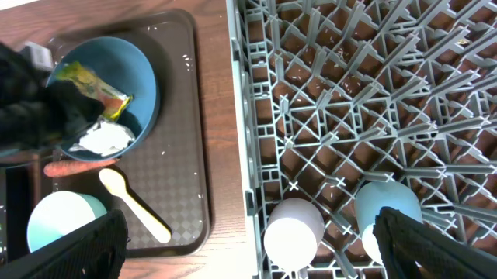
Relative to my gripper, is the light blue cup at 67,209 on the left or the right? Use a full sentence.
Measured against the claw, the light blue cup at 67,209 lies left.
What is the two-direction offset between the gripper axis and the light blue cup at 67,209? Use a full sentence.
The sideways and vertical offset from the gripper's axis to the light blue cup at 67,209 is 0.295 m to the left and 0.207 m down.
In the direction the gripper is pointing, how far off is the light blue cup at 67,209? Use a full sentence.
Depth-wise, along the approach, the light blue cup at 67,209 lies in front of the fingers by 0.251 m.
